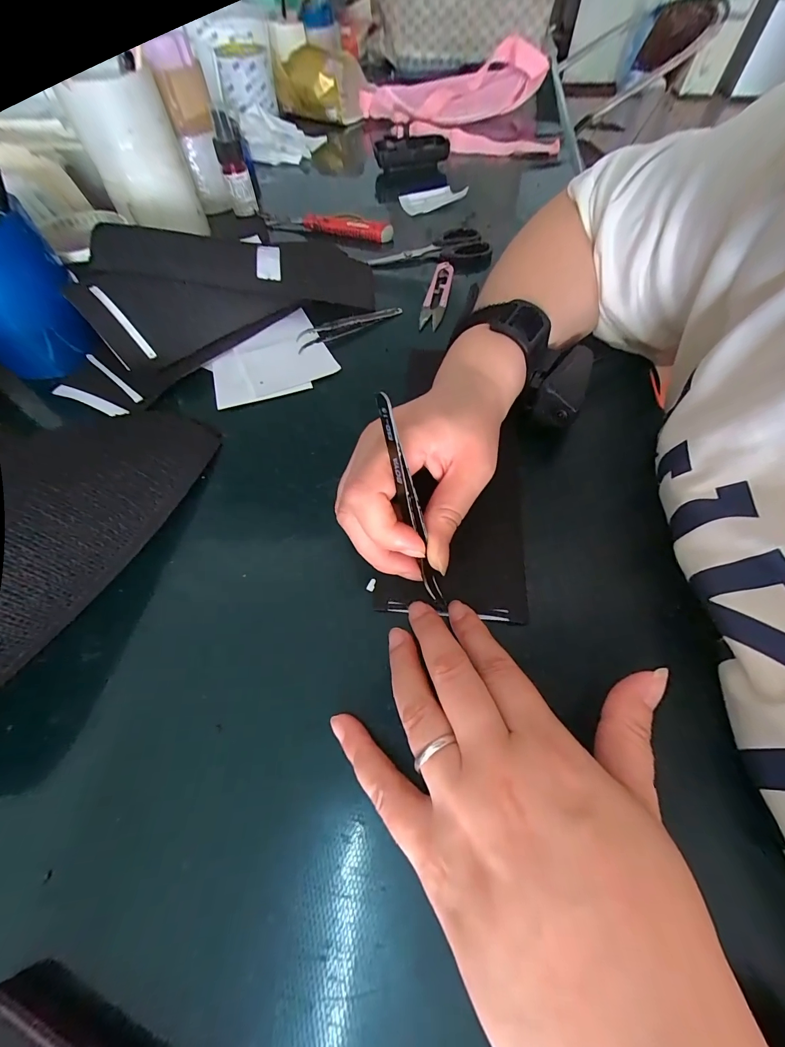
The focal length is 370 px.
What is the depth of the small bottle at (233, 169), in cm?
44.9
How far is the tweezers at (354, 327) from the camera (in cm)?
34.3
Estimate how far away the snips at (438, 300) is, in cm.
36.8
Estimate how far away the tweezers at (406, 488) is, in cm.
17.8
